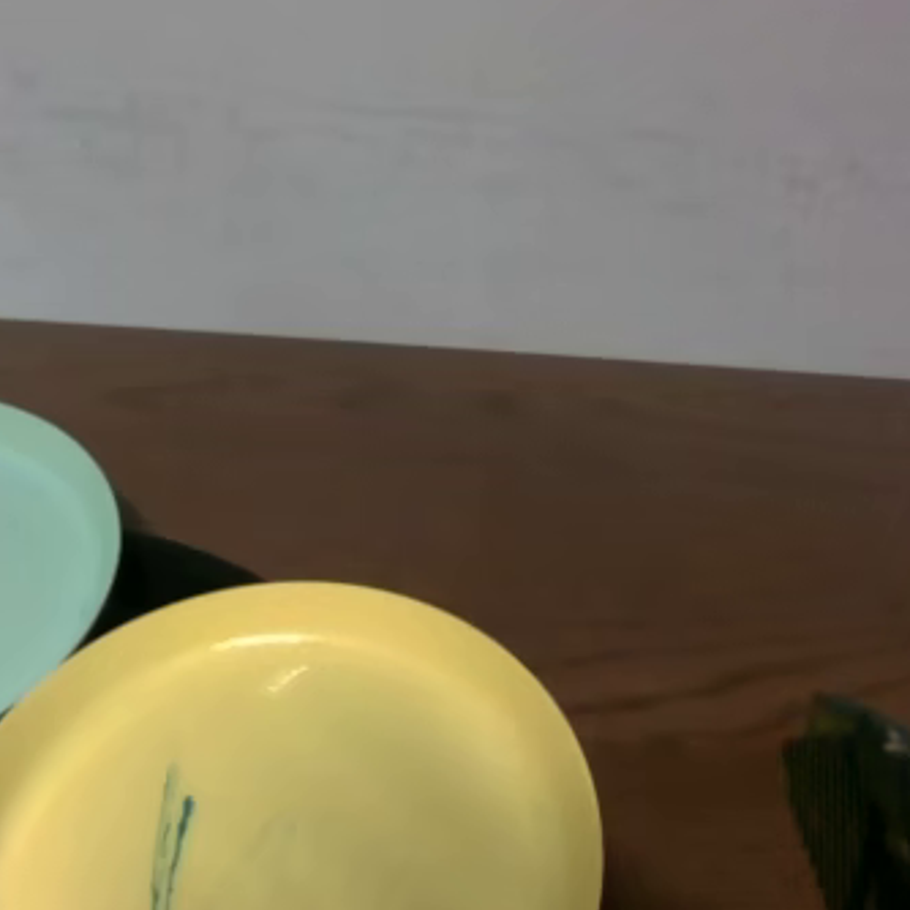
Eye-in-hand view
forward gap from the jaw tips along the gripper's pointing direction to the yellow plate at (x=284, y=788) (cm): 13.1
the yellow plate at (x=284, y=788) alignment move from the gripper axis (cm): left 1.5, down 13.1
